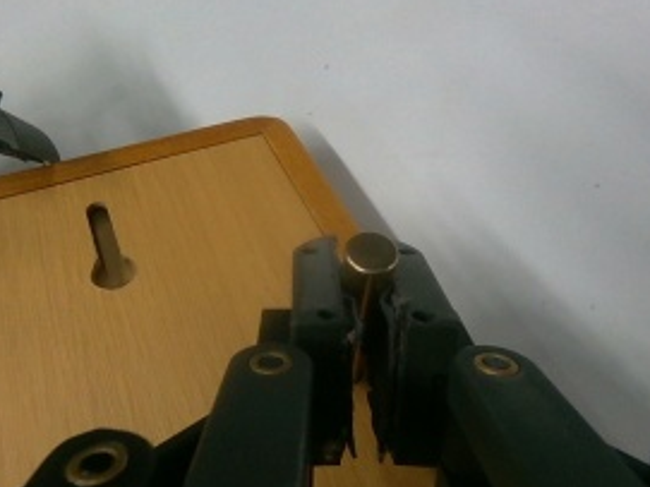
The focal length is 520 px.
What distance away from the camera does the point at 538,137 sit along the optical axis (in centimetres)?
14.0

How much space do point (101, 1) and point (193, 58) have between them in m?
0.097

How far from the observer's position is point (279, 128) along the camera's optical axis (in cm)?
15.8

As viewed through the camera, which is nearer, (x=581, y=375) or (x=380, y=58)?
(x=581, y=375)

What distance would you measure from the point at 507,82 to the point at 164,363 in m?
0.119

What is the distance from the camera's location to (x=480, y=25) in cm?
16.3

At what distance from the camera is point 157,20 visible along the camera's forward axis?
242 mm

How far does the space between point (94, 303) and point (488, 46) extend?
131 mm

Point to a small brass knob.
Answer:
(370,255)

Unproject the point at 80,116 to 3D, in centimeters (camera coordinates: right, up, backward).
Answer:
(-11.3, 5.9, -23.7)

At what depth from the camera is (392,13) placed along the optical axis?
181mm

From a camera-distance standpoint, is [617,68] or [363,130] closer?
[617,68]

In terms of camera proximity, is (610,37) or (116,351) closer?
(116,351)

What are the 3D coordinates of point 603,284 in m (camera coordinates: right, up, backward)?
(0.062, -0.009, -0.119)

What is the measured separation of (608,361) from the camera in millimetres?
113

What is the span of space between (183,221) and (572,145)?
0.100 meters

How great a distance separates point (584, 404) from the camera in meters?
0.111

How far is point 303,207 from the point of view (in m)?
0.132
